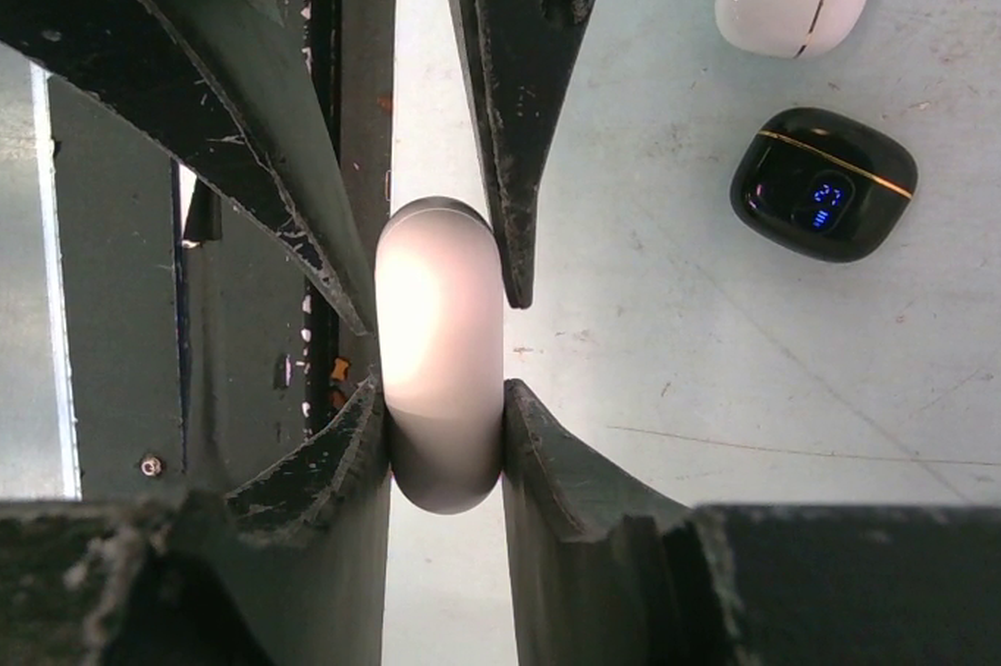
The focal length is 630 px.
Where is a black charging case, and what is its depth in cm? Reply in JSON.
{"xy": [822, 188], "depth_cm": 20.5}
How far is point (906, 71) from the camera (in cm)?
21.3
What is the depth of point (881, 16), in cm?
21.1
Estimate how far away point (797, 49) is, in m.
0.202
